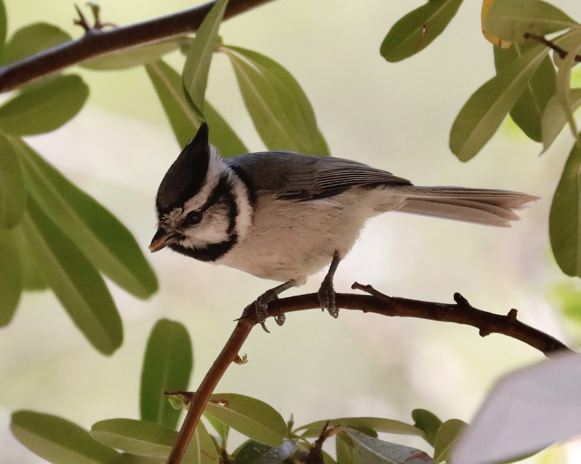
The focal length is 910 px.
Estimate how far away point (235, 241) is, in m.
0.280
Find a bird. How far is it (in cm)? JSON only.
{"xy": [294, 212], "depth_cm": 28.5}
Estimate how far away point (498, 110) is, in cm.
23.2
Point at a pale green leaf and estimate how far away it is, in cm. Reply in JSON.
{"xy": [87, 225], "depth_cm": 27.7}
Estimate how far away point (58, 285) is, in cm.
26.8
